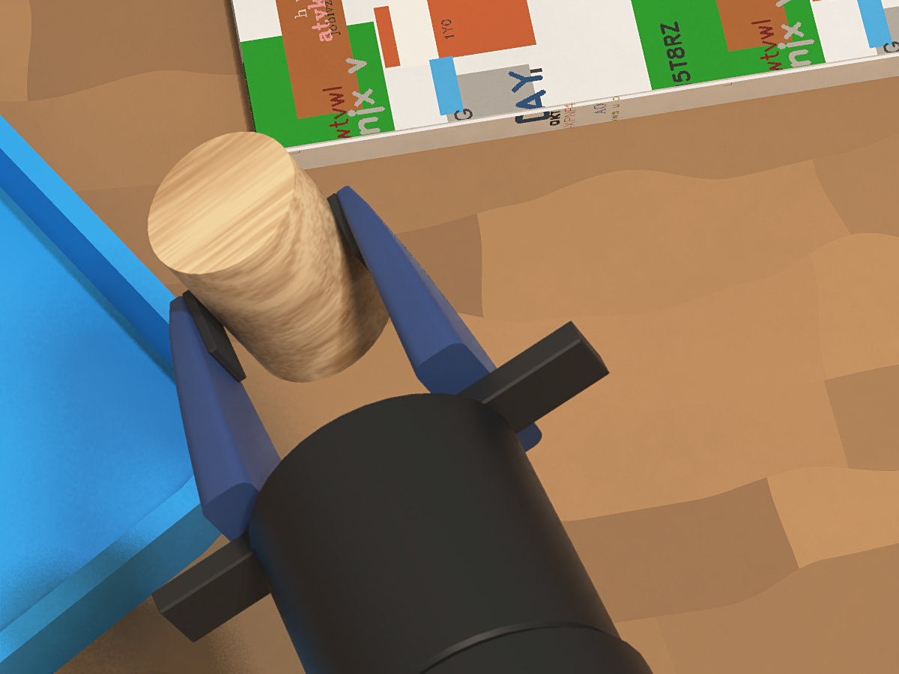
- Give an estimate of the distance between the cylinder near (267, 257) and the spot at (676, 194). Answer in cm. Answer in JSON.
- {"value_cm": 34.2}
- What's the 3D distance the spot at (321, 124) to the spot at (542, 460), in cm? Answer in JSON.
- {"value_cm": 12.0}
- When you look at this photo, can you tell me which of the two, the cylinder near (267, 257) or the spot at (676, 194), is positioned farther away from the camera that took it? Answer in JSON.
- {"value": "spot at (676, 194)"}
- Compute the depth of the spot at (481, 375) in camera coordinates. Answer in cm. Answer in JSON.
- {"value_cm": 76.6}
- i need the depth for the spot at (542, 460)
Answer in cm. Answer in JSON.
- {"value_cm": 107.9}
